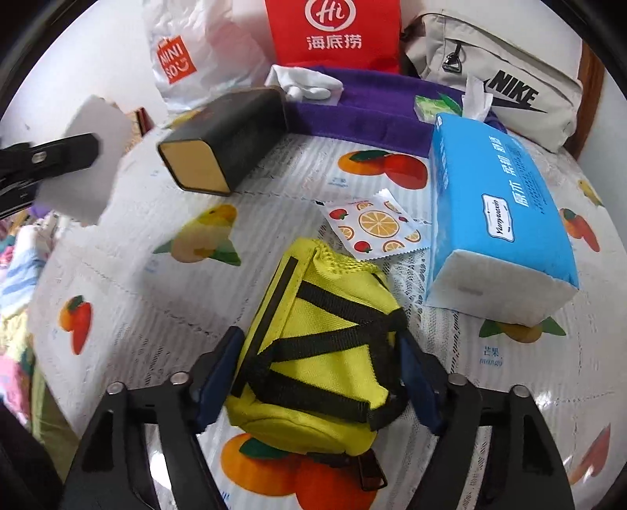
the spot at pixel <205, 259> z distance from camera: 162 millimetres.
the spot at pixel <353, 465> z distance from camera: 88 millimetres.
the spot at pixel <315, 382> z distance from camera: 99 millimetres.
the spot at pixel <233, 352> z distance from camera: 96 millimetres.
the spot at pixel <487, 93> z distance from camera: 159 millimetres.
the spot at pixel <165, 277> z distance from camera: 156 millimetres.
